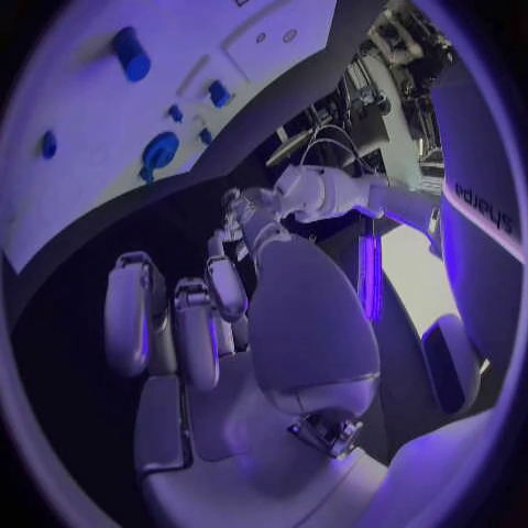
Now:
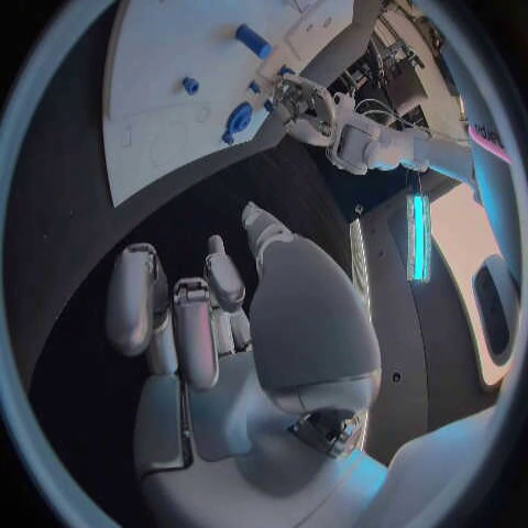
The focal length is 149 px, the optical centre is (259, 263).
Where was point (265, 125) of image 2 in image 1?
[208, 155]
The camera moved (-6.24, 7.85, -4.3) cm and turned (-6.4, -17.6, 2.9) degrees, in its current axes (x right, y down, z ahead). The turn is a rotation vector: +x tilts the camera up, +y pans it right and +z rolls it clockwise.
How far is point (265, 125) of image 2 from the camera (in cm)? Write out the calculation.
In image 1: (208, 155)
Lens distortion: too large to triangulate
Estimated depth ~ 40.0 cm
